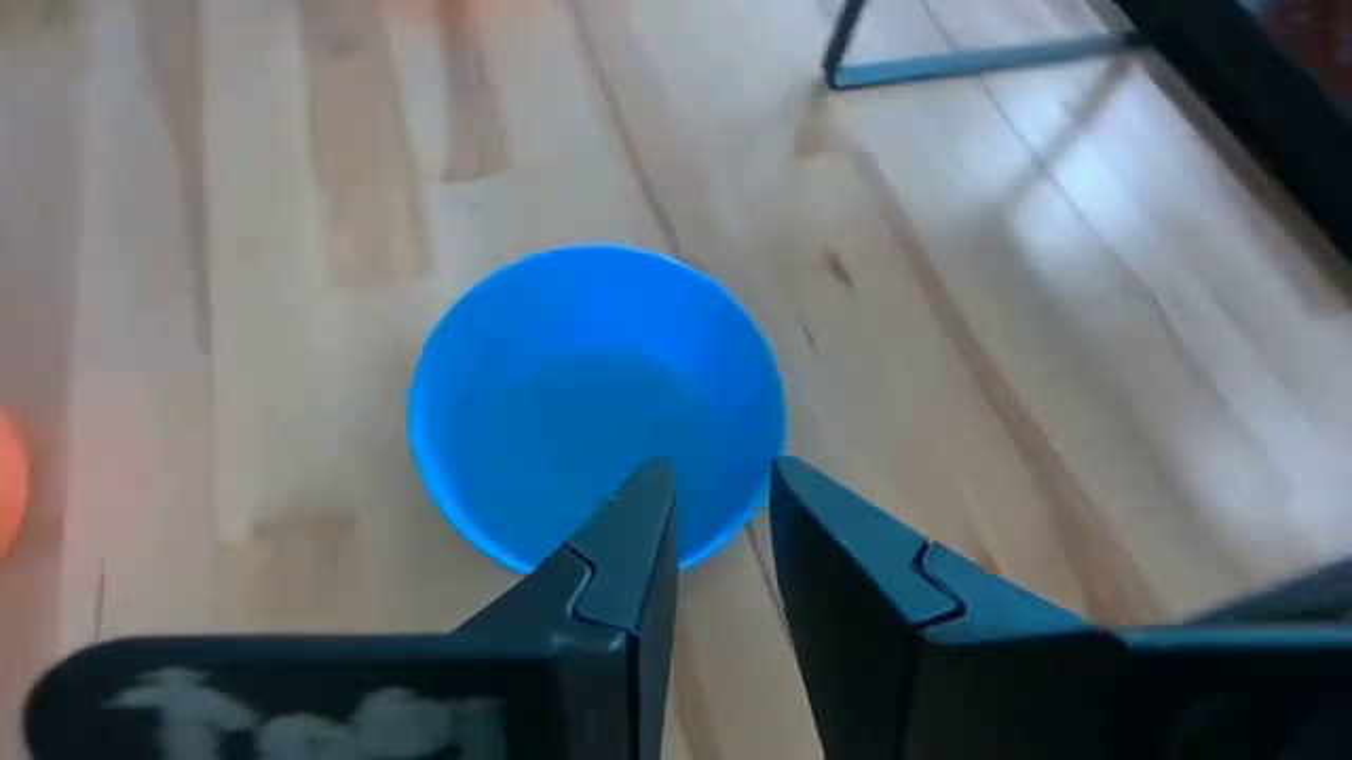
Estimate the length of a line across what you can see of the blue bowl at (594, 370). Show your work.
True size ≈ 11.9 cm
Edge pixels: (408, 412), (781, 402)
Apparent size = √((781 - 408)² + (412 - 402)²) = 373 px
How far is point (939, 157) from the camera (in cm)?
35.8
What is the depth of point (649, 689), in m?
0.07
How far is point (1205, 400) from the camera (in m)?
0.31
